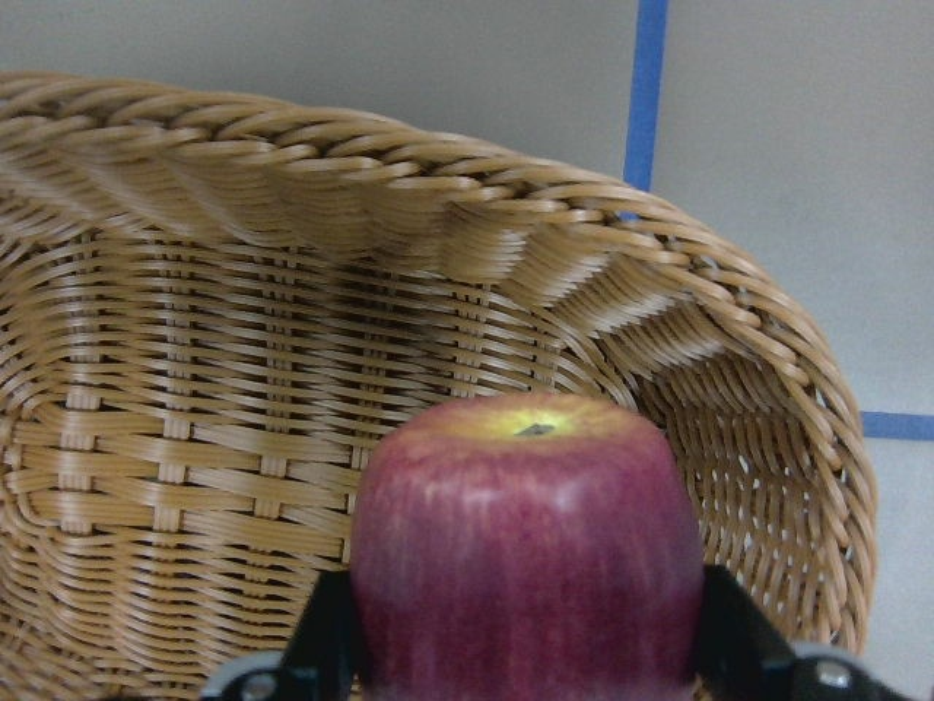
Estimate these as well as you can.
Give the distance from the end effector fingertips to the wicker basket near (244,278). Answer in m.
0.134 metres
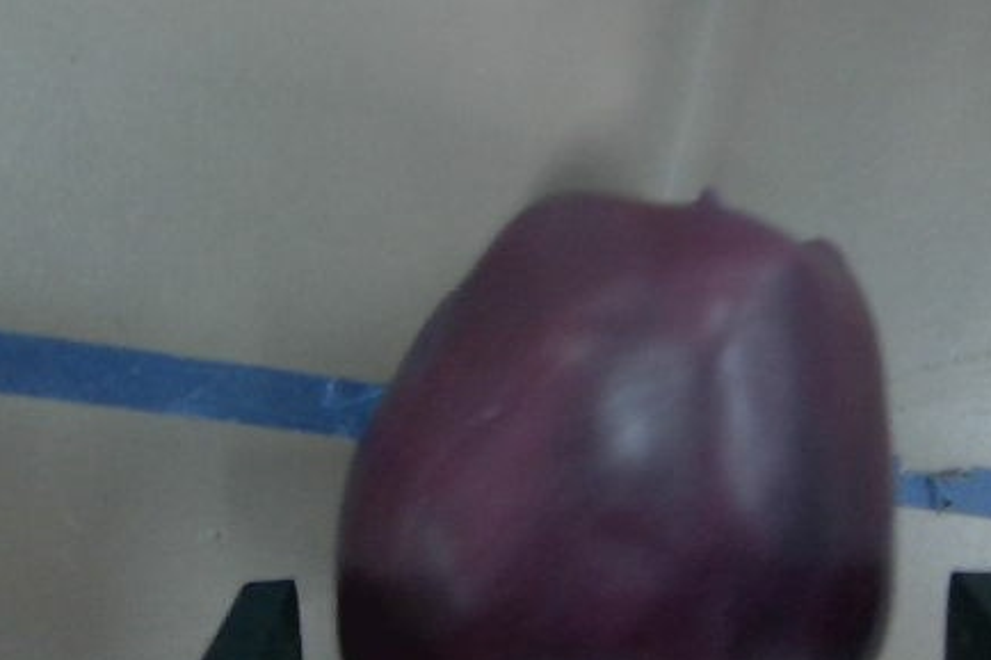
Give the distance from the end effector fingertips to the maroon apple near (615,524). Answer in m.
0.018 metres
